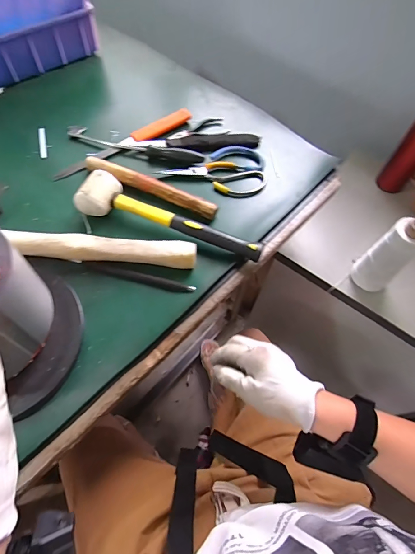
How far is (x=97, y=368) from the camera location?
0.398 m

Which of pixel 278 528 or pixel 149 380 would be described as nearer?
pixel 278 528

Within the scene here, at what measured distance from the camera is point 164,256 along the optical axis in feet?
1.447

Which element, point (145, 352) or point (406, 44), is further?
point (406, 44)

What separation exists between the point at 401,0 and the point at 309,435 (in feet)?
3.761

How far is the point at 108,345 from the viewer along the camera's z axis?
0.411 m

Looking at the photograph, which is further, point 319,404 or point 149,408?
point 149,408

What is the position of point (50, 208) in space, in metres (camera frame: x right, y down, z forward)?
(-0.249, -0.108, 0.514)

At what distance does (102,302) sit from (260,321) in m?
0.625

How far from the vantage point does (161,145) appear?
0.585 metres

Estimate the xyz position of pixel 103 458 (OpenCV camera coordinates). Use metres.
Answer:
(-0.179, 0.314, 0.561)

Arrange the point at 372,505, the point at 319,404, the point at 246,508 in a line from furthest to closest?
the point at 372,505 > the point at 246,508 > the point at 319,404

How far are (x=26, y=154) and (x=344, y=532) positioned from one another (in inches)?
26.18

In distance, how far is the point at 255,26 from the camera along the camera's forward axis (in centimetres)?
118.4

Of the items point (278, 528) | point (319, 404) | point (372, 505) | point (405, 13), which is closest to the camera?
point (278, 528)

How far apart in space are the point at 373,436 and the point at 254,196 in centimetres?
37.7

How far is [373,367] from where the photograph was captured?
809mm

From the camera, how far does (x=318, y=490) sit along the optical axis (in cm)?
44.3

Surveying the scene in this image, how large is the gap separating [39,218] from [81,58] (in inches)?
17.81

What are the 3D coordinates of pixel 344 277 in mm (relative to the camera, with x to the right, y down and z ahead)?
(283, 1, 670)

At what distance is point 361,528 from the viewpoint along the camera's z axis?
0.219m

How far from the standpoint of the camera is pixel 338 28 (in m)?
1.046

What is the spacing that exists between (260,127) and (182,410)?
3.069 feet
